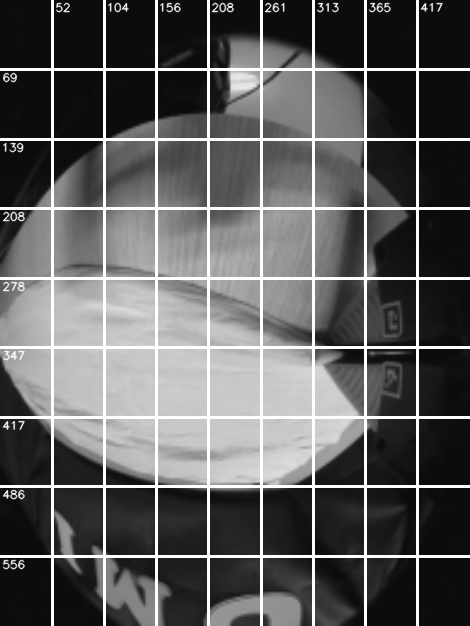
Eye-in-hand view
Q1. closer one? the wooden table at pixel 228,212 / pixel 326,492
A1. The wooden table at pixel 228,212.

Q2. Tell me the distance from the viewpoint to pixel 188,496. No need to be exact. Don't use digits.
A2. Four hundred twenty-seven millimetres.

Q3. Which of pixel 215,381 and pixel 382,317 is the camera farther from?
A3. Pixel 215,381.

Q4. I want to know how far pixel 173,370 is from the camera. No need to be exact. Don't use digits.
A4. One hundred fifty-one millimetres.

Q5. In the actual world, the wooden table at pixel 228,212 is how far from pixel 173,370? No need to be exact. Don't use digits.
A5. One hundred nineteen millimetres.

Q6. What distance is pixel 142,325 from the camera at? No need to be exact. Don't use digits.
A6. One hundred twenty-four millimetres.

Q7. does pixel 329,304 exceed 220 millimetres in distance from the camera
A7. No.

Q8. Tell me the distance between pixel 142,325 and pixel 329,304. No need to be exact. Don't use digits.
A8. One hundred forty-one millimetres.

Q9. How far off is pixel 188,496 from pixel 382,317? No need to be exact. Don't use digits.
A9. Six hundred eighty-five millimetres.

